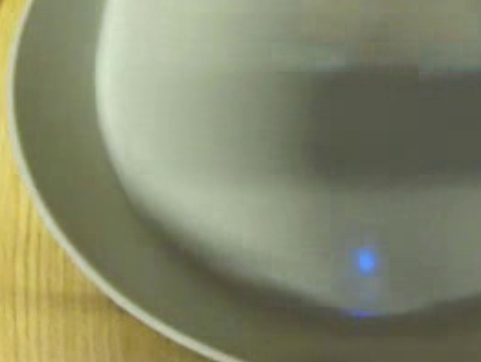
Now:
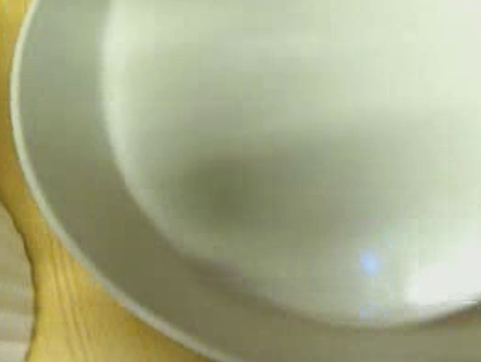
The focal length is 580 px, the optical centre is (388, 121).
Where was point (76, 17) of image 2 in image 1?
moved
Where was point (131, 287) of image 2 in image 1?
moved
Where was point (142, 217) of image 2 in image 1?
moved
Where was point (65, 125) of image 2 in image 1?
moved
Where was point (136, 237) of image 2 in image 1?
moved
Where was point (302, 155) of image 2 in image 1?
moved
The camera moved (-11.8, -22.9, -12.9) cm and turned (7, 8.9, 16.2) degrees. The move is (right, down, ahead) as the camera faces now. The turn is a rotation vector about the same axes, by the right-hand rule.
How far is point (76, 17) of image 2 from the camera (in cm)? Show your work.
Match in image 1: it moved, so can't triangulate
Depth by eye: about 14.4 cm
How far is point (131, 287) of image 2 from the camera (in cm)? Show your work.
Match in image 1: it moved, so can't triangulate
Depth by eye: about 11.6 cm
